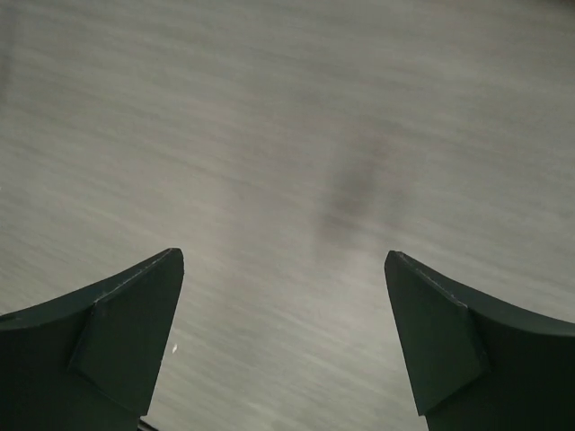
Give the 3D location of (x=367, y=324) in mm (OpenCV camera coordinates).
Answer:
(67, 94, 302)

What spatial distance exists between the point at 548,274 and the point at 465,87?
154 mm

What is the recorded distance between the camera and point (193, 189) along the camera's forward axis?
1.108ft

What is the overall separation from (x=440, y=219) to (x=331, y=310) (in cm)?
11.9

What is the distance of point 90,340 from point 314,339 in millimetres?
259

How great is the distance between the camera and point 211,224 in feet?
1.101

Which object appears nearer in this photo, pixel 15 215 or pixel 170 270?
pixel 170 270

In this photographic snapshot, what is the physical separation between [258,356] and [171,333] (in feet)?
0.313

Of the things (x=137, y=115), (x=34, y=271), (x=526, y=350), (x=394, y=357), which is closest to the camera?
(x=526, y=350)

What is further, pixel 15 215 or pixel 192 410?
pixel 15 215

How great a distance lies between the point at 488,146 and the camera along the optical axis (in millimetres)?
266

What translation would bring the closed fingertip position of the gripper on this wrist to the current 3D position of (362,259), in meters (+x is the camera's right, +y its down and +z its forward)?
(0.065, 0.020, 0.150)

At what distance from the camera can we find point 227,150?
1.066 feet

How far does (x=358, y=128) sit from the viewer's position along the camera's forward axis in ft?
0.957

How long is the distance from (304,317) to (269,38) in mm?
250

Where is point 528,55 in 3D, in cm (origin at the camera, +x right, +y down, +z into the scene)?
(17.6, -11.7, 25.5)

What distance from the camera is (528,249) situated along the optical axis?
264 mm

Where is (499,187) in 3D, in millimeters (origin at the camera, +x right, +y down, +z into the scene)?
(161, -21, 266)

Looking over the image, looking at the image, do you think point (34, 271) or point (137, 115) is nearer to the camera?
point (137, 115)

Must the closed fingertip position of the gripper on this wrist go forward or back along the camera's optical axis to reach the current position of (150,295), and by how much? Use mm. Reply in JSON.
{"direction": "back", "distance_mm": 34}

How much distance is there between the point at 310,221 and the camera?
1.013ft

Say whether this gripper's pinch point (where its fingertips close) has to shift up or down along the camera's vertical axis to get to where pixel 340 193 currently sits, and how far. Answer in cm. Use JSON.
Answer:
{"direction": "up", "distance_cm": 3.6}

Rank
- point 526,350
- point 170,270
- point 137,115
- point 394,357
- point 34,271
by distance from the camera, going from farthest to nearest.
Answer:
point 34,271, point 137,115, point 394,357, point 170,270, point 526,350

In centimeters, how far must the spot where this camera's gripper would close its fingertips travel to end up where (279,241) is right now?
16.9

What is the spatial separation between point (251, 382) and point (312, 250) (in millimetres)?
144

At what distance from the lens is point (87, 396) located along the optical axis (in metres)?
0.081

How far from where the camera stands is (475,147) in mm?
269
